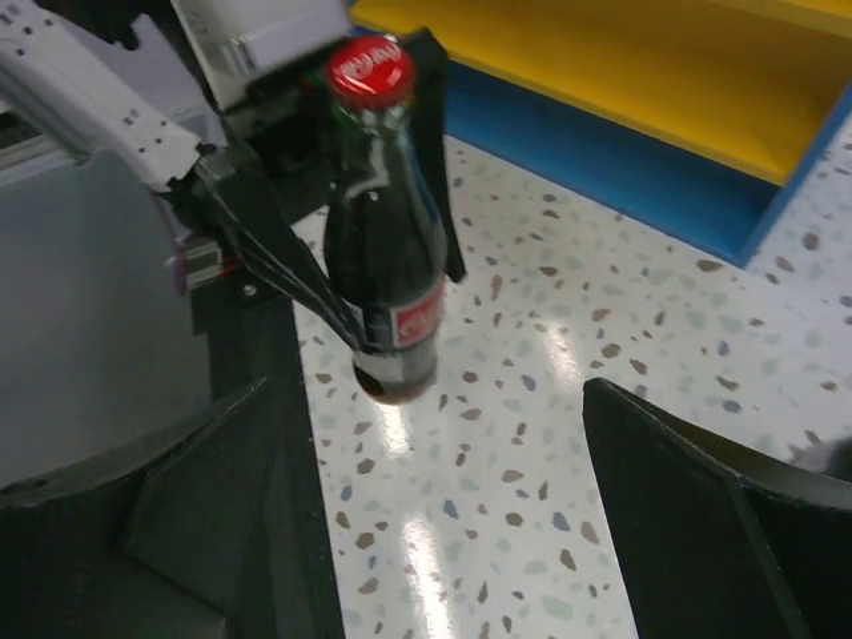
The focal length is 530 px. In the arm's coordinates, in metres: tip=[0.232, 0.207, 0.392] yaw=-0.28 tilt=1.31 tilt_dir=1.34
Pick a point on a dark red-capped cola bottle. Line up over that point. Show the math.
Dark red-capped cola bottle: pixel (386, 238)
Where the gripper would land: (510, 512)
Error right in the image ≈ -0.027 m
Error up in the image ≈ 0.080 m
Image right, in the arm's axes = (cos(yaw), sin(yaw)) = (cos(-0.28), sin(-0.28)) = (0.961, -0.276)
Image up, in the arm's axes = (-sin(yaw), cos(yaw)) = (0.276, 0.961)
Move = error right · image right + error up · image up = -0.027 · (0.961, -0.276) + 0.080 · (0.276, 0.961) = (-0.004, 0.084) m
New position = tip + move = (0.232, 0.207) + (-0.004, 0.084) = (0.228, 0.291) m
Distance to move = √((-0.004)² + 0.084²) = 0.084 m
Lined up already (within 0.02 m)? 0.084 ≥ 0.02, so no
